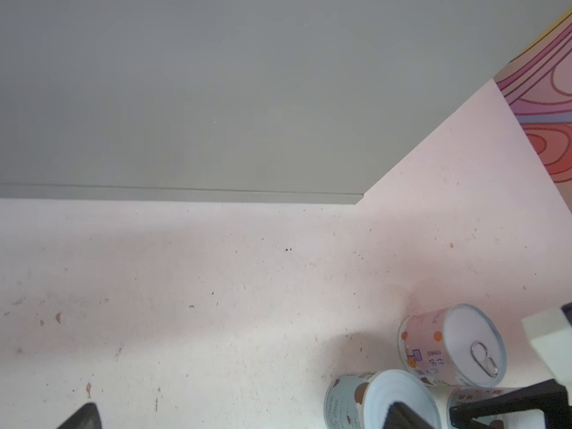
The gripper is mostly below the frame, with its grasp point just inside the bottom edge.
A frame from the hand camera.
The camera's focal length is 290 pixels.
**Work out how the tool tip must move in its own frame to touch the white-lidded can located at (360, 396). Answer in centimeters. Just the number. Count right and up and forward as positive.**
(10.0, -12.1, 10.6)

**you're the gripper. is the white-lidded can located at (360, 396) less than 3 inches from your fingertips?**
no

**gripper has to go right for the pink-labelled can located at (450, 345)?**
yes

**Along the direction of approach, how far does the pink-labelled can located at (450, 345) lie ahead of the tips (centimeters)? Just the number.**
15.1

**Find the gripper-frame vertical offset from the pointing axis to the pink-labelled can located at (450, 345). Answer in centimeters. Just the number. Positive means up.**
-11.2

